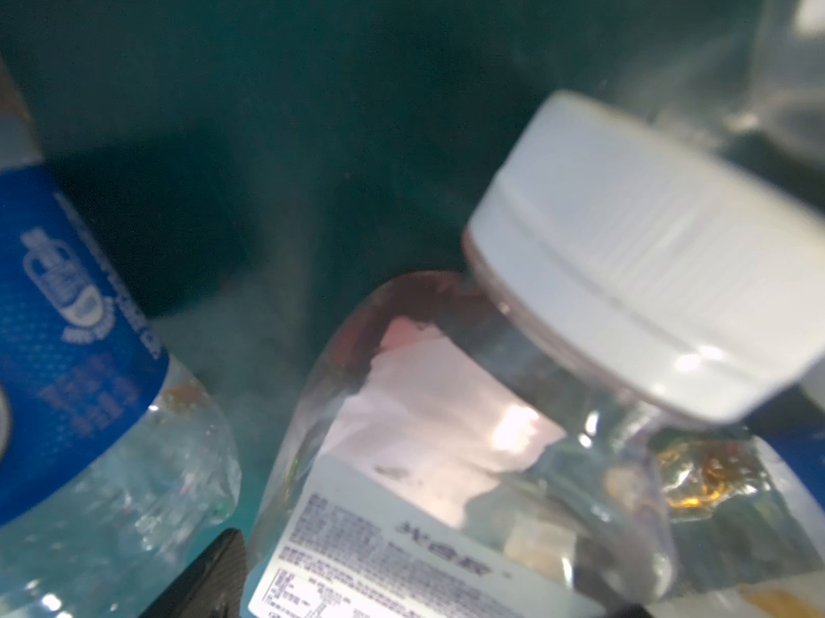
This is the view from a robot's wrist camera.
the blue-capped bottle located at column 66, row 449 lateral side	left
